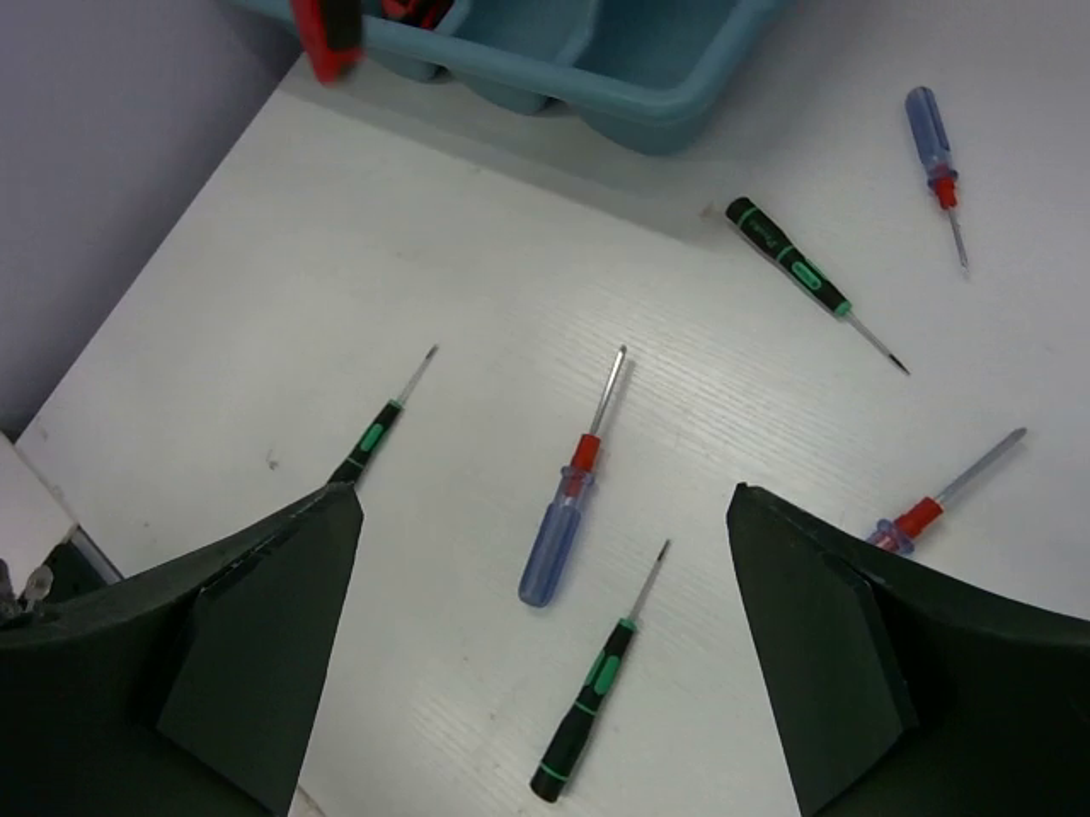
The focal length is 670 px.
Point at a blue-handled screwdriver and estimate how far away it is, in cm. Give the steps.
Position in the image: (562, 519)
Edge pixels: (531, 605), (624, 345)
Apparent size = √((624 − 531)² + (605 − 345)²) = 276 px
Real size ≈ 16.2 cm
Distance = focal length × real size / apparent size = 670 × 16.2 / 276 = 39.3 cm
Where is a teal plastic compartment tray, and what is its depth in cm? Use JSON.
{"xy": [641, 67], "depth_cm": 47.7}
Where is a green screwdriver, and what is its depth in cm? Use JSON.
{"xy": [349, 468], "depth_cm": 45.4}
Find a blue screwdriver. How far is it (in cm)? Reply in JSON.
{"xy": [932, 145], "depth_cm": 38.6}
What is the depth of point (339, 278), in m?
0.537
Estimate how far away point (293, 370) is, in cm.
51.9
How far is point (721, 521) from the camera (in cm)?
36.5
